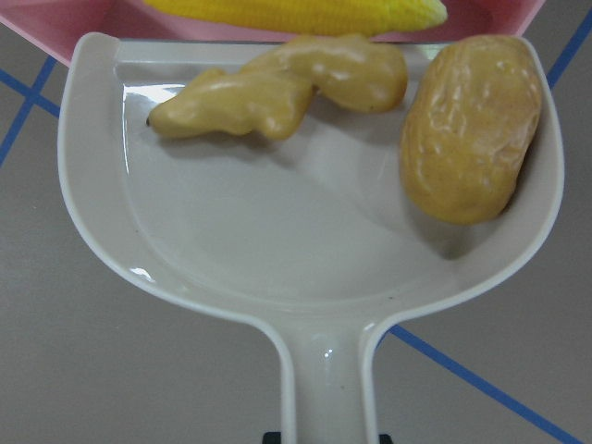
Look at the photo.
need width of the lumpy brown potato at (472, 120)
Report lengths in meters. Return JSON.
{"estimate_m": 0.050}

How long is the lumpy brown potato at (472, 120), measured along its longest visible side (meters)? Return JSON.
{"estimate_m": 0.081}

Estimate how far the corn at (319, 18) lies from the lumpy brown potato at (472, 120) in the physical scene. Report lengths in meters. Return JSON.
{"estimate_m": 0.118}

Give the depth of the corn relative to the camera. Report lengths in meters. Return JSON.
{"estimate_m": 0.241}

